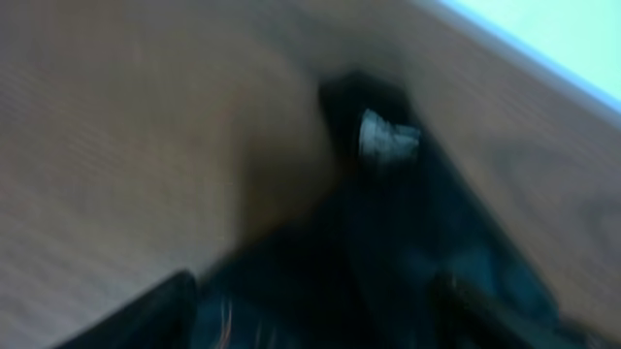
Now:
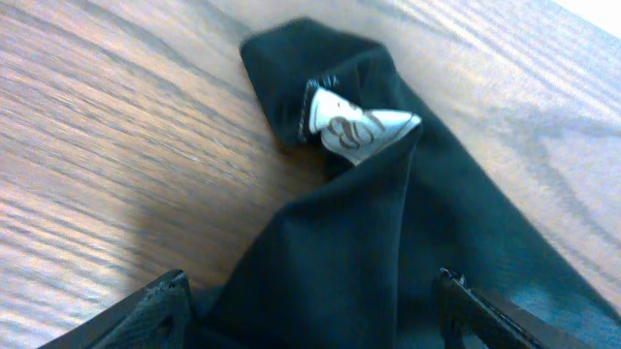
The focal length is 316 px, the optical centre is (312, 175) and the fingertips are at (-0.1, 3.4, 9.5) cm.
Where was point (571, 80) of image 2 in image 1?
[529, 117]
